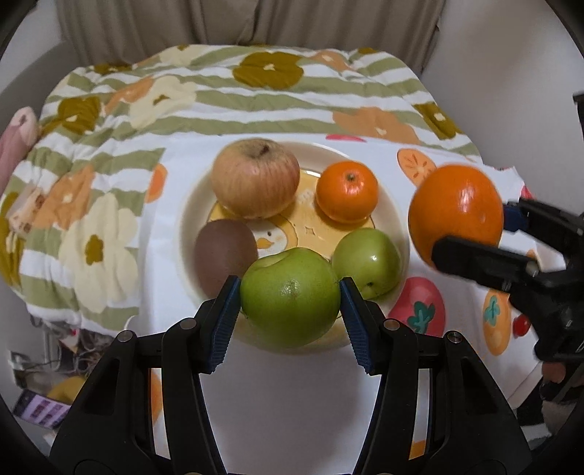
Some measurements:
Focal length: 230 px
> If the image is read out row by row starting from the top, is the green apple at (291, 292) reached before the orange fruit at (347, 188)?
(A) no (B) yes
(A) no
> Would the lens need a longer focus distance for the orange fruit at (347, 188) than for the green apple?
(A) no (B) yes
(B) yes
> If someone wrongly assumed the green apple and the orange fruit at (347, 188) were equally far from the camera, would they overestimate or underestimate how big the orange fruit at (347, 188) is compared with the green apple?
(A) underestimate (B) overestimate
(A) underestimate
